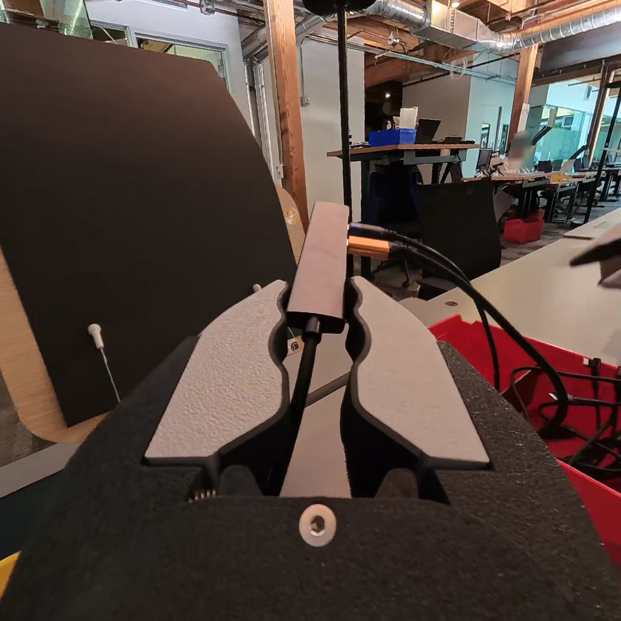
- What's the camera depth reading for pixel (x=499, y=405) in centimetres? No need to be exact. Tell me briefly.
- The camera is 7 cm from pixel (x=499, y=405).
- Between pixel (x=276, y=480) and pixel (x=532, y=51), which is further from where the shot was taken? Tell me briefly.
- That's pixel (x=532, y=51).
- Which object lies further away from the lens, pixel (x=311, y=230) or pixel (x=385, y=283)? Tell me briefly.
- Pixel (x=385, y=283) is further.
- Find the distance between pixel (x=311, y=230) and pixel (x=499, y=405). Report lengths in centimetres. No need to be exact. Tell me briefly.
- 11 cm or so.
